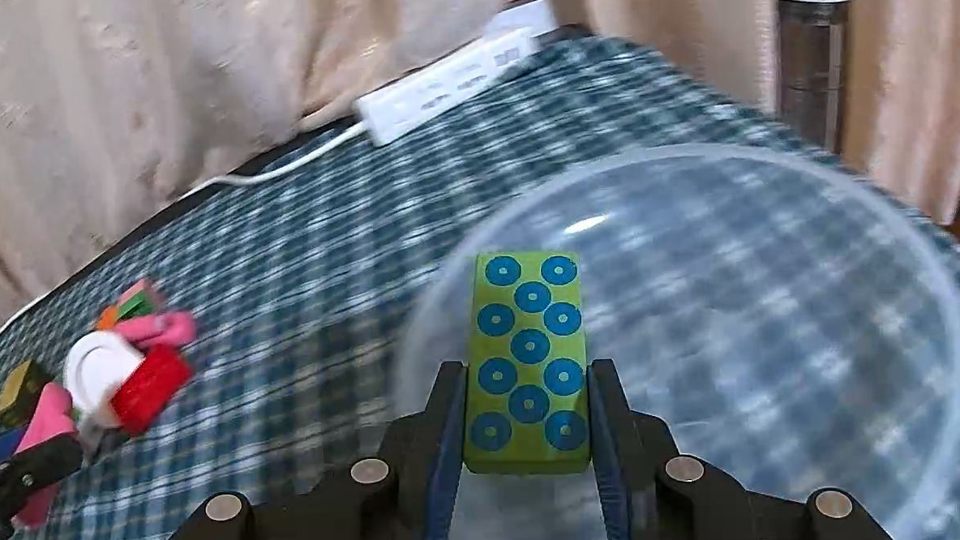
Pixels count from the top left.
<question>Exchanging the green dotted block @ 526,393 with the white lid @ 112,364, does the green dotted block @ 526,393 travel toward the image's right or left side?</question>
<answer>left</answer>
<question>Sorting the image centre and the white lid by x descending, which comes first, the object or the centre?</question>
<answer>the centre</answer>
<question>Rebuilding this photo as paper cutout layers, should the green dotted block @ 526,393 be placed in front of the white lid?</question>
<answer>yes</answer>
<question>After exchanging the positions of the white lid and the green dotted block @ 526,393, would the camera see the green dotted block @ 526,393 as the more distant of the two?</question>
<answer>yes</answer>
